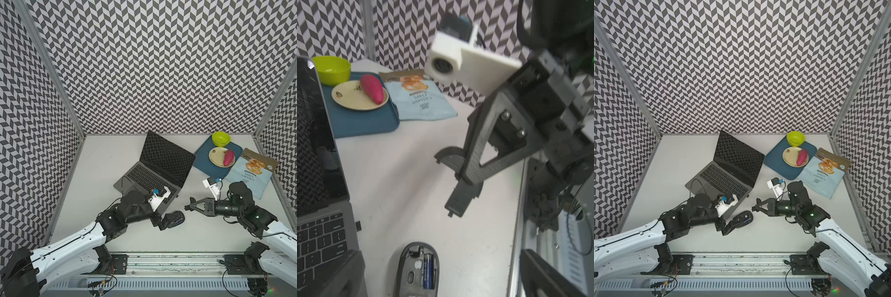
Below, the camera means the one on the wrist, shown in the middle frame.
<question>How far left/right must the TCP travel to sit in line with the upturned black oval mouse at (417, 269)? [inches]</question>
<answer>left by 0.4 inches</answer>
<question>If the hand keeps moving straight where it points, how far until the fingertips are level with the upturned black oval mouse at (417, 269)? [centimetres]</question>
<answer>around 8.0 centimetres</answer>
